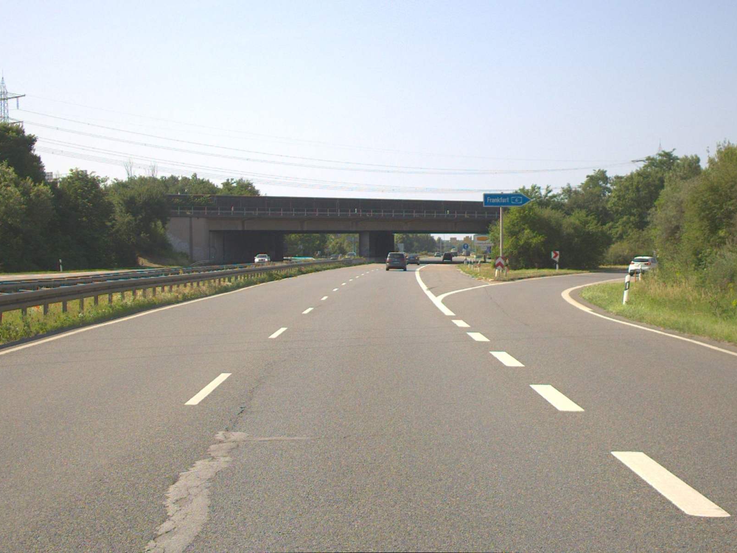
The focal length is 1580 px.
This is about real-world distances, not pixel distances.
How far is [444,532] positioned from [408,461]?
2.92 meters

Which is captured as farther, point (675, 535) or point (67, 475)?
point (67, 475)

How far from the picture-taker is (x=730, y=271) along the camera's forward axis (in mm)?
47047

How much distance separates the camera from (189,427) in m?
13.7

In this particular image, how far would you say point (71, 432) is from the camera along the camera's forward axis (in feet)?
43.8

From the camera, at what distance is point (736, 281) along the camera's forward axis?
4424cm

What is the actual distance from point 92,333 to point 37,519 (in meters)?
19.4

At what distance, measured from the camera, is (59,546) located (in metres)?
8.09

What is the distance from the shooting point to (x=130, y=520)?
8923 millimetres

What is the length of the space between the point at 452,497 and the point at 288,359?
40.1 ft

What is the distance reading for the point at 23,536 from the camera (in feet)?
27.5

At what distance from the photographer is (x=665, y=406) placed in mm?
16436

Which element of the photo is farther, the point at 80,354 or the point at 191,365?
the point at 80,354

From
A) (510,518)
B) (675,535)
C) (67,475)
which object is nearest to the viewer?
(675,535)

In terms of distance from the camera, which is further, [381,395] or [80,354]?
[80,354]

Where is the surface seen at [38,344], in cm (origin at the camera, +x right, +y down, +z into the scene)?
(-511, 106, 2455)

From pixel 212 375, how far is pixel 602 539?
1104cm

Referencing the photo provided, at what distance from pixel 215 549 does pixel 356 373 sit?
12.1m

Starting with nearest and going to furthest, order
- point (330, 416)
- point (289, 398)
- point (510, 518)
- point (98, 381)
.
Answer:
point (510, 518), point (330, 416), point (289, 398), point (98, 381)

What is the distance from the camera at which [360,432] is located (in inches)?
534

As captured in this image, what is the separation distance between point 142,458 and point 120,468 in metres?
0.53

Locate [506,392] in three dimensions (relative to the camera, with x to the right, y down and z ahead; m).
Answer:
(1.55, 1.29, 17.63)

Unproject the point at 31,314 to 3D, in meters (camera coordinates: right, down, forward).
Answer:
(-6.99, 0.79, 32.77)
